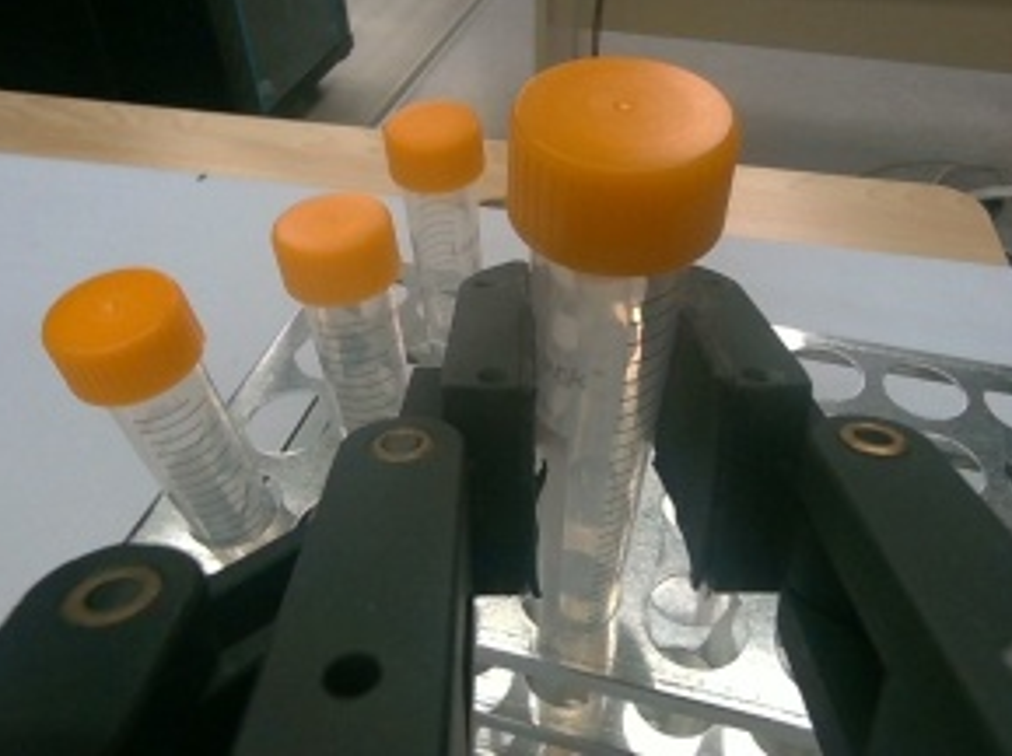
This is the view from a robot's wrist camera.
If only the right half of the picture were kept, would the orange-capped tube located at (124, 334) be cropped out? yes
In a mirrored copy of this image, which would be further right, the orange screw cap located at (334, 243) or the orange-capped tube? the orange-capped tube
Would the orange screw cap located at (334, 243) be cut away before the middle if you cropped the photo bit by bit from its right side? no
